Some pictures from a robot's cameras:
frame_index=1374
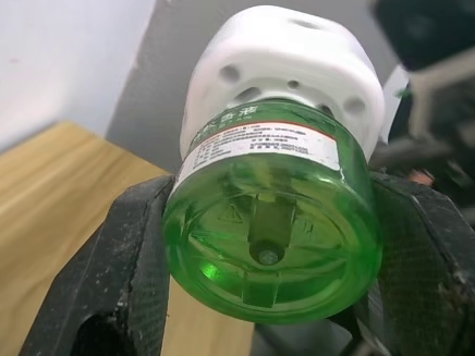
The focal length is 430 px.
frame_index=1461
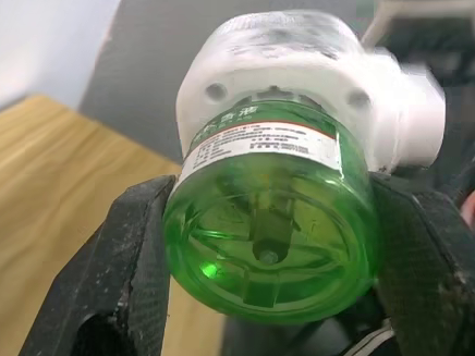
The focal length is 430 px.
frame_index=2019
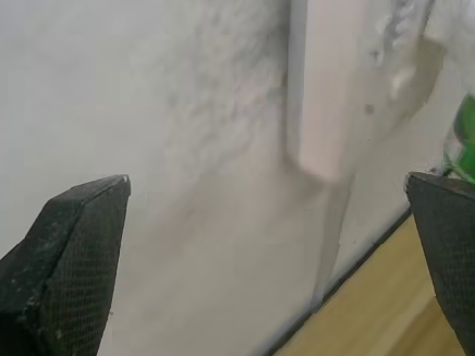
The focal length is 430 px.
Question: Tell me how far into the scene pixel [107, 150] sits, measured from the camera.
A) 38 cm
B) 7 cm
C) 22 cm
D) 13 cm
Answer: D

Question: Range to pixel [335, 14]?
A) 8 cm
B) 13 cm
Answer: B

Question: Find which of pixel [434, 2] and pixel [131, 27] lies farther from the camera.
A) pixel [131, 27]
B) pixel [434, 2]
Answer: B

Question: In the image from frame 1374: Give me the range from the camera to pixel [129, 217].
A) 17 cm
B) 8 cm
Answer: B

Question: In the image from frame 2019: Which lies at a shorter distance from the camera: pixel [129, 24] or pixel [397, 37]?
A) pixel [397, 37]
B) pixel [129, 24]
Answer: B

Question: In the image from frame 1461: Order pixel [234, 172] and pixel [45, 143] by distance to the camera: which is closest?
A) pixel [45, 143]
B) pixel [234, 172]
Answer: B

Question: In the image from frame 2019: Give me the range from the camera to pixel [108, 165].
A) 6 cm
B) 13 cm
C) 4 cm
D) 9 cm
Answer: B

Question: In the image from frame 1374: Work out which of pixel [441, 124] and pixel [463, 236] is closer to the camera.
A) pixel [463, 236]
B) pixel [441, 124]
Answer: A

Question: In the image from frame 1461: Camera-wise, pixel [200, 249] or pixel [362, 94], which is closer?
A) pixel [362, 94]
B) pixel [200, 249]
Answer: B

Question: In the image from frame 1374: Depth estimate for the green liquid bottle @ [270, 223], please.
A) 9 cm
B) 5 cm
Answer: A

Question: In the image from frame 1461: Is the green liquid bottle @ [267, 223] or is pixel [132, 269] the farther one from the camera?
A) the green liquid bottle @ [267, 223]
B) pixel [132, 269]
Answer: A

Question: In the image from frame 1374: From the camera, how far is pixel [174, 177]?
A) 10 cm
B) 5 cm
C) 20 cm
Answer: A

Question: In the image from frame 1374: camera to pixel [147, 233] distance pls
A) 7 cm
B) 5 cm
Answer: A

